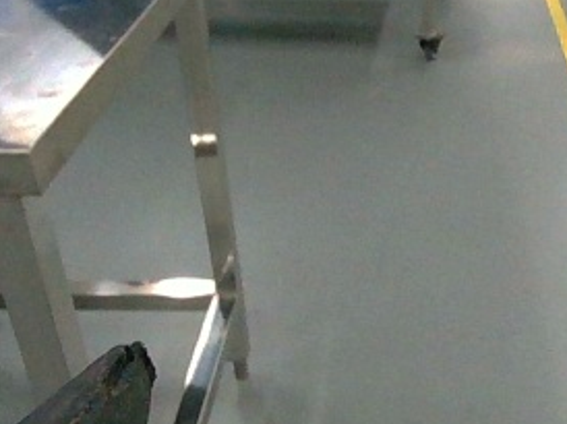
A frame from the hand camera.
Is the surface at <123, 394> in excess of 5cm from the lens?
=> yes
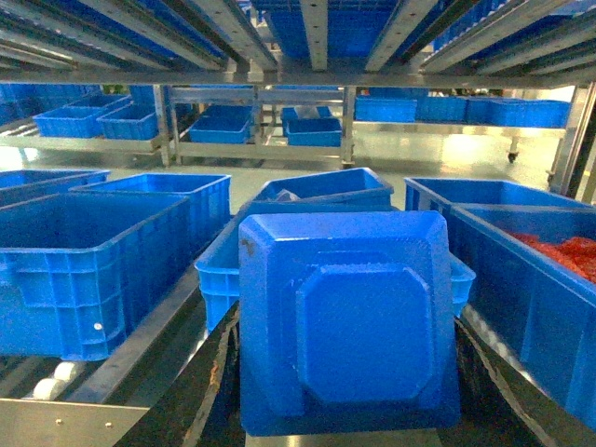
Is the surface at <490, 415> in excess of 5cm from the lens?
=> yes
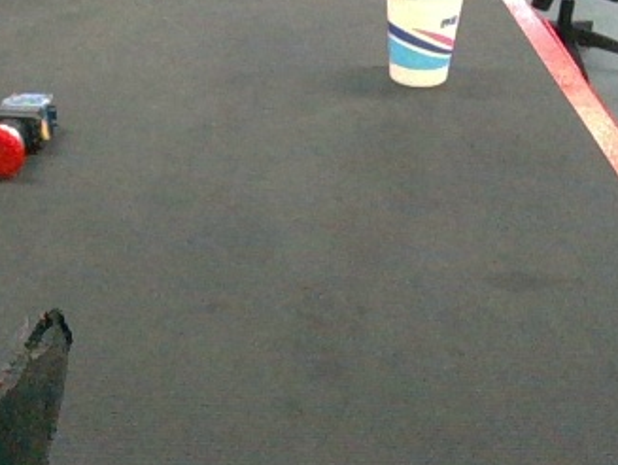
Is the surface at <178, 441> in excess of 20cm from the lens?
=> yes
